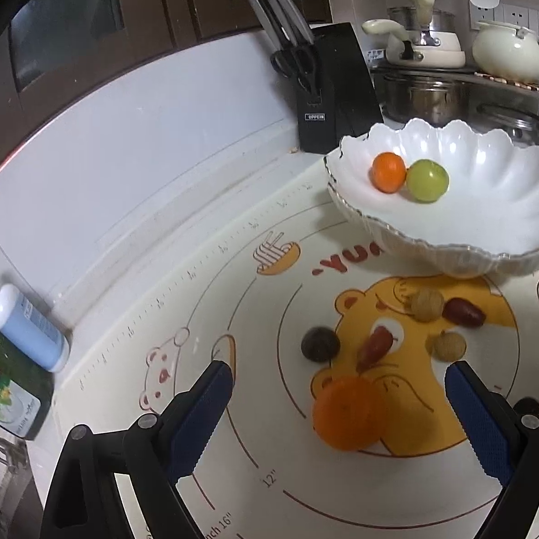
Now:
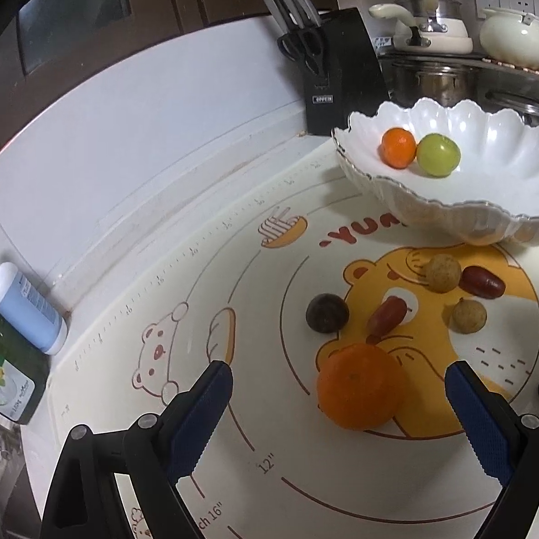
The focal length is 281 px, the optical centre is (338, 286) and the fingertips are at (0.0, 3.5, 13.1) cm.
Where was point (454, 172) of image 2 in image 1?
[442, 197]
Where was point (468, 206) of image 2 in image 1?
[451, 249]
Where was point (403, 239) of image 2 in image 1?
[392, 268]
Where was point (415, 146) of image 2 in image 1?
[405, 171]
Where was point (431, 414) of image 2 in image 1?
[415, 435]
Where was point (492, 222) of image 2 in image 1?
[474, 263]
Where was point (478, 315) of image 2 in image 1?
[457, 348]
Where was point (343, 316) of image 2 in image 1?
[335, 348]
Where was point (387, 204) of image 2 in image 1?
[375, 239]
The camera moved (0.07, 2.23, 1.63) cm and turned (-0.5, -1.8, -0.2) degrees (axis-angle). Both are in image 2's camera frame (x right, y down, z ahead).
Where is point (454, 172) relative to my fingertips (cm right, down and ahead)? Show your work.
Same point in image 1: (442, 197)
Lens distortion: too large to triangulate
Estimated depth ~ 28.9 cm
Right of the camera ~ 13.6 cm
Down from the camera ~ -13.3 cm
From the fingertips = (right, down, depth) - fingertips = (13.6, -13.3, 28.9) - (0.0, 3.5, 13.1) = (13.6, -16.8, 15.8) cm
Between the fingers? no
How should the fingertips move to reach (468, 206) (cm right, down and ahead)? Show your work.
Same point in image 1: (451, 249)
Lens distortion: too large to triangulate
Estimated depth ~ 14.6 cm
Right of the camera ~ 7.5 cm
Down from the camera ~ -4.6 cm
From the fingertips = (right, down, depth) - fingertips = (7.5, -4.6, 14.6) - (0.0, 3.5, 13.1) = (7.5, -8.1, 1.5) cm
Between the fingers? no
